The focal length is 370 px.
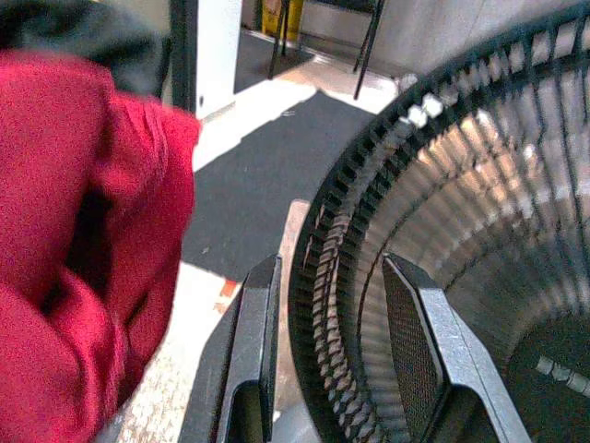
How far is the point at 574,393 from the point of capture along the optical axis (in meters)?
0.16

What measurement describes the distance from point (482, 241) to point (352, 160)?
0.264 feet

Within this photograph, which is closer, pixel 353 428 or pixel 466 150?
pixel 466 150

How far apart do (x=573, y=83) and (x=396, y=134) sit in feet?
0.25

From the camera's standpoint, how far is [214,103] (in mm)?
1096

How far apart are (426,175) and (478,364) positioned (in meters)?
0.15

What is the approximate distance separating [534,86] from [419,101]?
0.05m

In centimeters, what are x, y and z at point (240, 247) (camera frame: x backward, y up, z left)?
(-81.4, -6.5, 11.8)

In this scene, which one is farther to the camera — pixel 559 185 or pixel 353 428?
pixel 353 428

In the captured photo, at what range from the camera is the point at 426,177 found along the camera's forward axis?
0.20 metres

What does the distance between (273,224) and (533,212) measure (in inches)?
28.64

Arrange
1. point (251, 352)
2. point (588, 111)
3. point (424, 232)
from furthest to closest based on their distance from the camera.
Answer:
point (424, 232), point (588, 111), point (251, 352)

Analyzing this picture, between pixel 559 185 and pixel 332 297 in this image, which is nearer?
pixel 559 185

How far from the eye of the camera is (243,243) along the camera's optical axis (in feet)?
2.71

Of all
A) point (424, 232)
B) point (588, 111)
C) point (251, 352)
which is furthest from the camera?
point (424, 232)

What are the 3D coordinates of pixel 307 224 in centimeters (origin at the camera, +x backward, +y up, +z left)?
(-21.7, -0.4, -0.7)

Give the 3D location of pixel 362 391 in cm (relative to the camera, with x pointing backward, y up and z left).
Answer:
(-24.1, -11.3, -4.4)

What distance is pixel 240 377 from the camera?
6.7cm

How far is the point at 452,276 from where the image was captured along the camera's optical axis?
0.20 meters

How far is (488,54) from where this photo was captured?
16.2 centimetres

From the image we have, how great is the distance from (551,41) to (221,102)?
41.90 inches

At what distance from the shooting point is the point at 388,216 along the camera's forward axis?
8.58 inches

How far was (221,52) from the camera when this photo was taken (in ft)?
3.38
